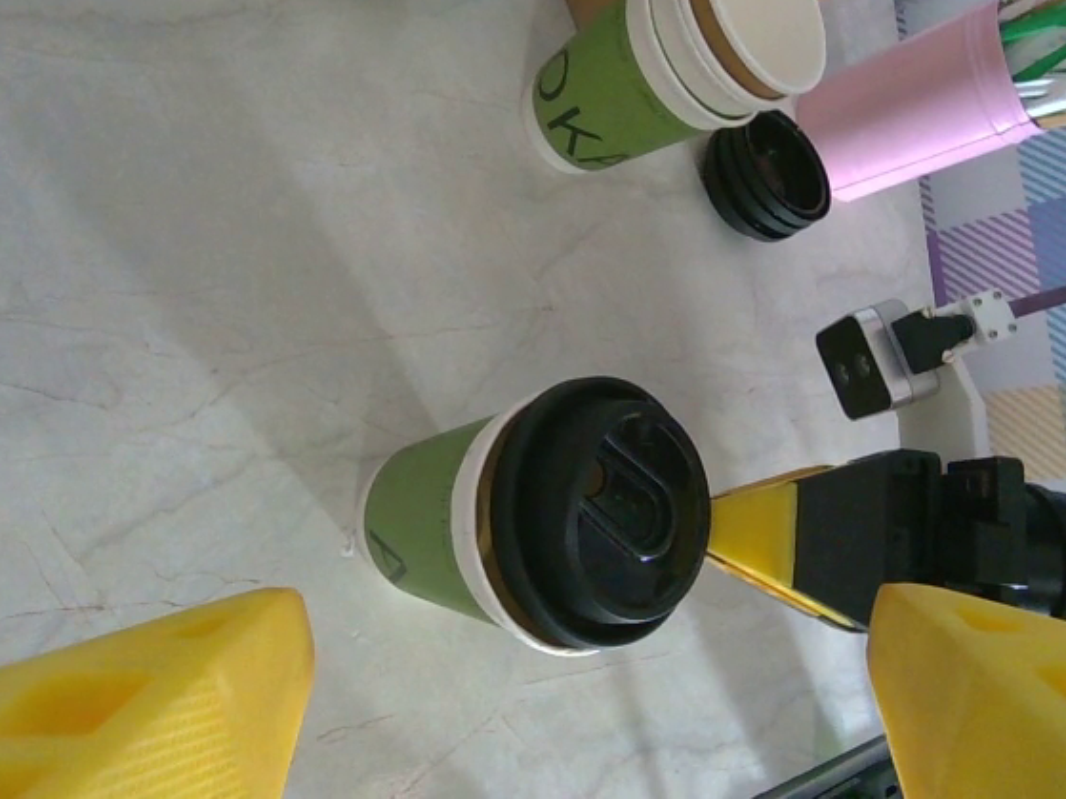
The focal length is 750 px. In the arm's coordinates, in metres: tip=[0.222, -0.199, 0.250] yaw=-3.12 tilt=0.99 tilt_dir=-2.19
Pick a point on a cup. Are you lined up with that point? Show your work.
Cup: pixel (553, 531)
Spot straight below the gripper: (131, 585)
Offset right in the image ~ 0.078 m
Offset up in the image ~ 0.016 m
Image right, in the arm's axes = (cos(yaw), sin(yaw)) = (cos(-3.12), sin(-3.12)) = (-1.000, -0.022)
Image up, in the arm's axes = (-sin(yaw), cos(yaw)) = (0.022, -1.000)
Move = offset right * image right + offset up * image up = 0.078 * (-1.000, -0.022) + 0.016 * (0.022, -1.000) = (-0.078, -0.018) m
Target = tip + move = (0.222, -0.199) + (-0.078, -0.018) = (0.144, -0.217) m
Distance to move = sqrt((-0.078)**2 + (-0.018)**2) = 0.080 m
Lined up (within 0.02 m)? 0.080 >= 0.02, so no
